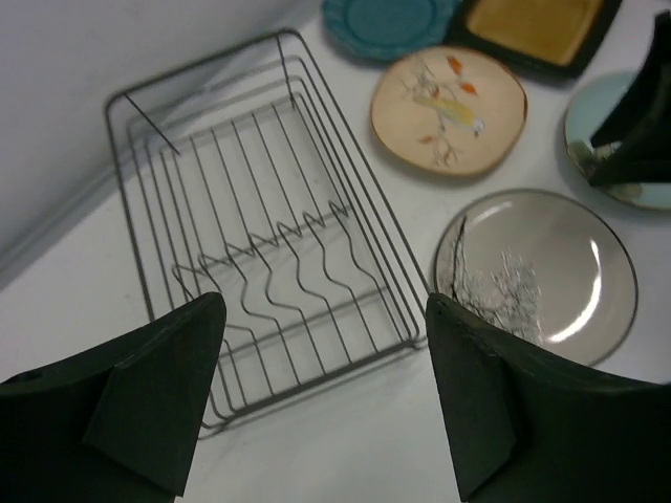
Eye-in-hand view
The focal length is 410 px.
[request] Work out how far the spot at x=588, y=431 is from the camera's viewpoint.
[reply] Around 0.053 metres
[request] does the spot at x=479, y=326 sit closer to the lens than the rack @ x=275, y=275 does
[reply] Yes
[request] How far is the spot at x=479, y=326 away from the rack @ x=275, y=275?
[reply] Around 0.405 metres
[request] Give me the range from the camera to the spot at x=112, y=396.
[reply] Around 0.078 metres
[request] Which one is closer to the lens, the spot at x=381, y=473 or the spot at x=547, y=481, in this image?
[reply] The spot at x=547, y=481
[request] From the camera's point of view, which is nearer: the spot at x=370, y=127 or the spot at x=250, y=411?
[reply] The spot at x=250, y=411
